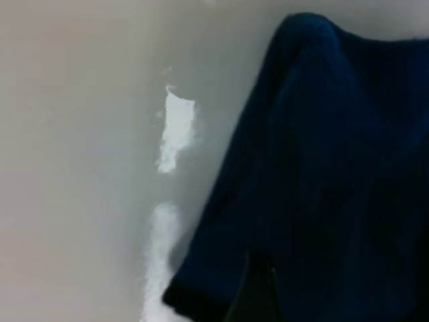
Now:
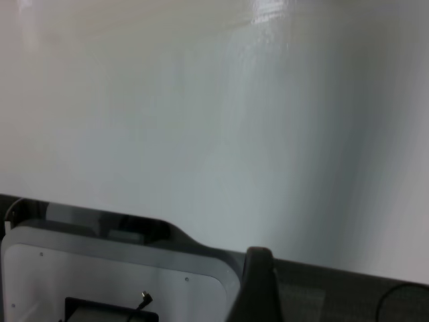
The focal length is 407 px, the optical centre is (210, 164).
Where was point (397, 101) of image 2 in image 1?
out of view
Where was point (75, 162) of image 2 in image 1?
out of view
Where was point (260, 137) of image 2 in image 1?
out of view
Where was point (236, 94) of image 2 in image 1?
out of view
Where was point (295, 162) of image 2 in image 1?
out of view
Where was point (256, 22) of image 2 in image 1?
out of view
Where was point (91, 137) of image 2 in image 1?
out of view
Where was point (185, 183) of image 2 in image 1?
out of view
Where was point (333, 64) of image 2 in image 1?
out of view
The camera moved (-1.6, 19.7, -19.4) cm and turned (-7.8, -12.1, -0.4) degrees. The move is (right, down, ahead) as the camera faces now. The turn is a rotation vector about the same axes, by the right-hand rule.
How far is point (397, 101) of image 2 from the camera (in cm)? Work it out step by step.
In image 1: out of view, so can't triangulate
Estimated depth ≈ 38.5 cm
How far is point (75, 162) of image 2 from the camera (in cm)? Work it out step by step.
In image 1: out of view, so can't triangulate
Estimated depth ≈ 45.1 cm
